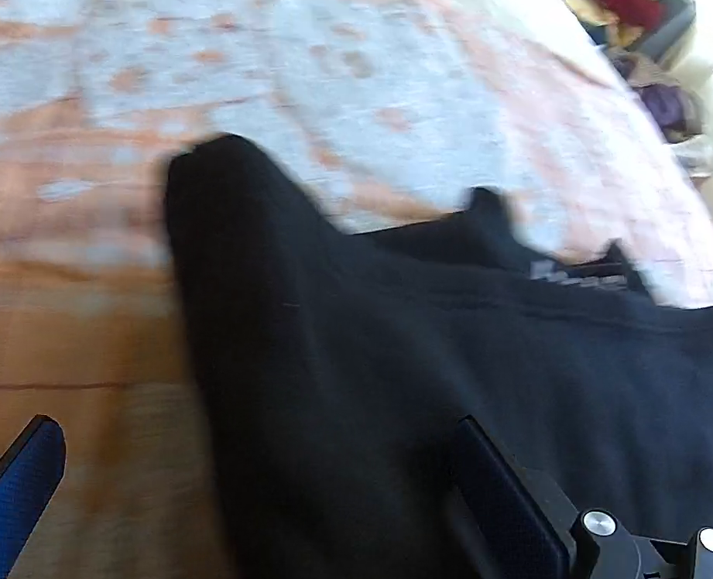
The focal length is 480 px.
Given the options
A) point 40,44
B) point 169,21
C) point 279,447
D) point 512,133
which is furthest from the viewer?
point 512,133

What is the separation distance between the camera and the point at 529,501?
0.083m

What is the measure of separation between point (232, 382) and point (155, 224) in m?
0.073

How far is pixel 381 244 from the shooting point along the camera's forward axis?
185mm

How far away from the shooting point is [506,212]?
23.1cm

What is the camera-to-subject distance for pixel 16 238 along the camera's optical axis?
130mm

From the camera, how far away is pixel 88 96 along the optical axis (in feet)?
0.585

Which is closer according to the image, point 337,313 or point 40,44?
point 337,313

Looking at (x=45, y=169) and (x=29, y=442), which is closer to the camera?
(x=29, y=442)

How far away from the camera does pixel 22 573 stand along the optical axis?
9.0 centimetres

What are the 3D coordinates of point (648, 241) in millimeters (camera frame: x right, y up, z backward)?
(265, 41, -367)

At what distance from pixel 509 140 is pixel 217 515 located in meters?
0.305

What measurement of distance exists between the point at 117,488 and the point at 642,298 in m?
0.291

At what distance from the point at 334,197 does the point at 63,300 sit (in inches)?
4.80

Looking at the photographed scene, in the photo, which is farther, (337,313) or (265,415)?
(337,313)

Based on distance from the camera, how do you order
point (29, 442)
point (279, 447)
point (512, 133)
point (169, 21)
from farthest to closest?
1. point (512, 133)
2. point (169, 21)
3. point (279, 447)
4. point (29, 442)

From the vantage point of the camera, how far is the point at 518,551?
0.266 ft

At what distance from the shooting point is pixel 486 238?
0.674ft

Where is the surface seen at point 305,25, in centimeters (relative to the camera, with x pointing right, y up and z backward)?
(-2.6, 17.4, -28.0)

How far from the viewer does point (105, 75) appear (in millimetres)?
188

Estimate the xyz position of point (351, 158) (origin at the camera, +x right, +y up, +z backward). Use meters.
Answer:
(-0.001, 0.064, -0.229)

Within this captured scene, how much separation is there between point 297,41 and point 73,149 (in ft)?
0.536

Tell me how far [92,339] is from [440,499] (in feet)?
0.381
